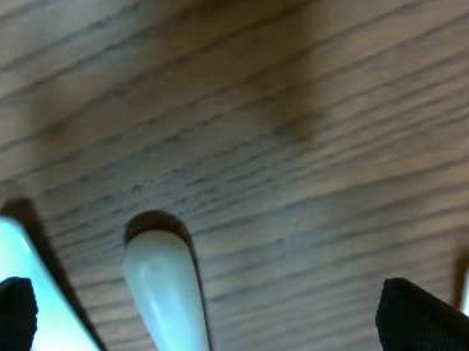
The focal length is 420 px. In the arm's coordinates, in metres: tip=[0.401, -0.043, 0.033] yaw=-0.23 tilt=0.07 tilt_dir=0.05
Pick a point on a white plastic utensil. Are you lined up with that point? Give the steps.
White plastic utensil: pixel (159, 268)
Where the gripper would land: (191, 209)
Error right in the picture ~ -0.011 m
Error up in the picture ~ -0.016 m
Picture right, in the arm's axes = (cos(yaw), sin(yaw)) = (cos(-0.23), sin(-0.23)) = (0.974, -0.228)
Picture up, in the arm's axes = (-sin(yaw), cos(yaw)) = (0.228, 0.974)
Move = error right * picture right + error up * picture up = -0.011 * (0.974, -0.228) + (-0.016) * (0.228, 0.974) = (-0.014, -0.013) m
Target = tip + move = (0.401, -0.043) + (-0.014, -0.013) = (0.387, -0.056) m
Distance to move = sqrt((-0.014)**2 + (-0.013)**2) = 0.019 m
Lined up (within 0.02 m)? 0.019 < 0.02, so yes
